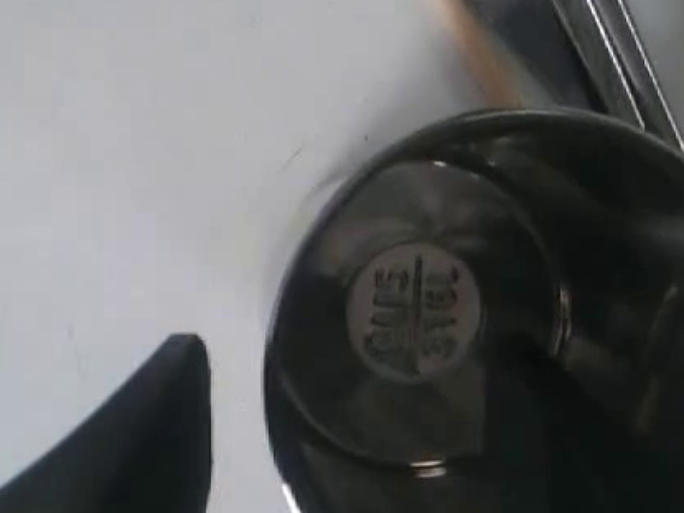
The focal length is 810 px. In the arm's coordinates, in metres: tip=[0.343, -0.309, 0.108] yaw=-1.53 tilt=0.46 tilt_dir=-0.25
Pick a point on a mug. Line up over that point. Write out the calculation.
Mug: pixel (414, 310)
Where the gripper would land: (300, 334)
Gap right in the image ≈ 0.028 m
Gap up in the image ≈ 0.006 m
Image right, in the arm's axes = (cos(yaw), sin(yaw)) = (cos(-1.53), sin(-1.53)) = (0.041, -0.999)
Image up, in the arm's axes = (-sin(yaw), cos(yaw)) = (0.999, 0.041)
Move = gap right × image right + gap up × image up = 0.028 × (0.041, -0.999) + 0.006 × (0.999, 0.041) = (0.007, -0.028) m
Goal = tip + move = (0.343, -0.309) + (0.007, -0.028) = (0.350, -0.337) m
Distance to move = √(0.007² + (-0.028)²) = 0.029 m
Already lined up (within 0.02 m)? 0.029 ≥ 0.02, so no
